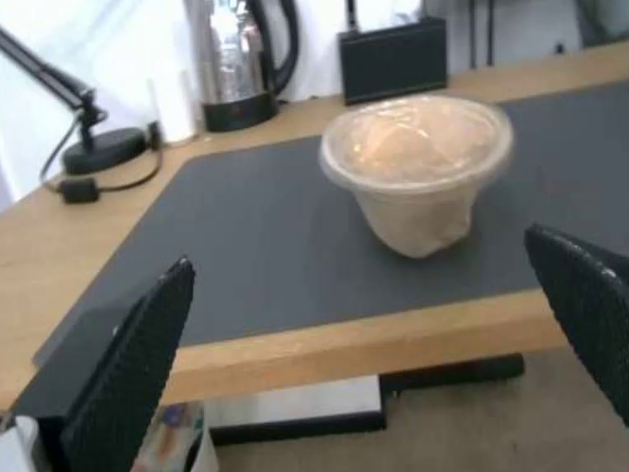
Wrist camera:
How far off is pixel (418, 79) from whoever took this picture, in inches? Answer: ~29.0in
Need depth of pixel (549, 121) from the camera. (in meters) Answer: ~0.490m
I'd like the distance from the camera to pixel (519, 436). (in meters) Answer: ~1.108m
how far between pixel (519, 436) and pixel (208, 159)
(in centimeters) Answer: ~101.6cm
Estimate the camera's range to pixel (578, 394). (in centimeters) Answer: ~118.3cm
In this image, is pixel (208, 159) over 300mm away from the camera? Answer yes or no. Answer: Yes
